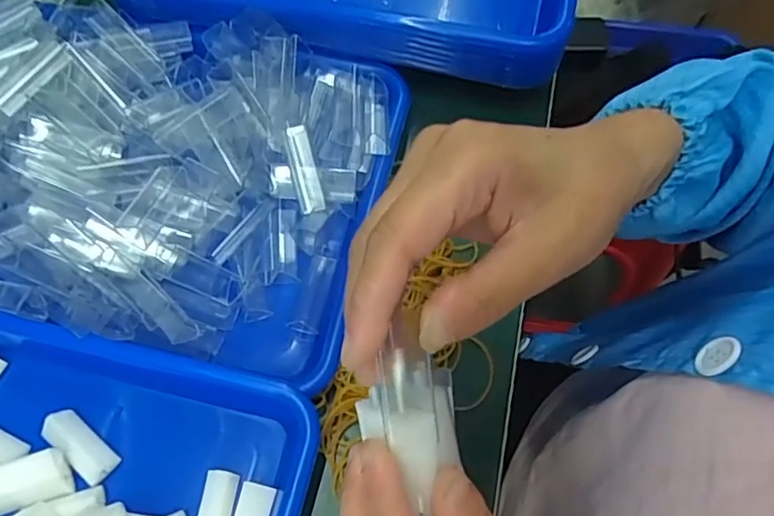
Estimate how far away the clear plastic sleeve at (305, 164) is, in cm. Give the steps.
Opposite edges: (292, 125), (314, 214)
Physical size ≈ 5.7 cm
Size in pixels = √((314 - 292)² + (214 - 125)²) = 92 px
Focal length ≈ 590 px
Depth = focal length · physical size / size in pixels = 590 · 5.7 / 92 = 36.6 cm
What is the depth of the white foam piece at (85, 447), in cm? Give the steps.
Opposite edges: (49, 414), (108, 475)
Physical size ≈ 4.9 cm
Size in pixels = √((108 - 49)² + (475 - 414)²) = 85 px
Depth = focal length · physical size / size in pixels = 590 · 4.9 / 85 = 34.0 cm
